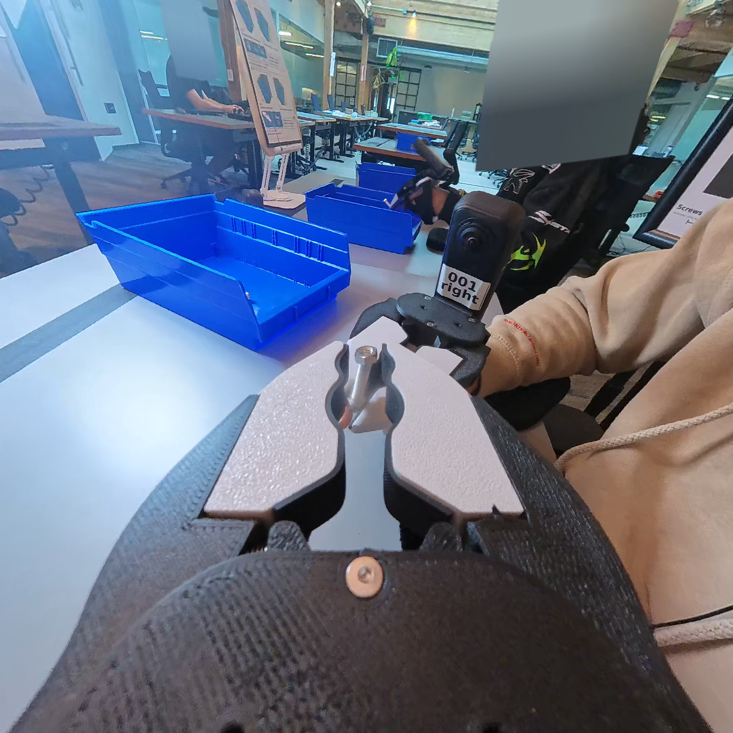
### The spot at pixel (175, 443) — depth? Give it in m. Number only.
0.275

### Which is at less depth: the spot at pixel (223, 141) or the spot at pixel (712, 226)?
spot at pixel (712, 226)

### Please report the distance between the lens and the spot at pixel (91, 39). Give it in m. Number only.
3.863

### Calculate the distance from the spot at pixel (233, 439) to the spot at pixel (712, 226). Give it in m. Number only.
0.406

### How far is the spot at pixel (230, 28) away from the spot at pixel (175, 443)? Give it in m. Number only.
5.687

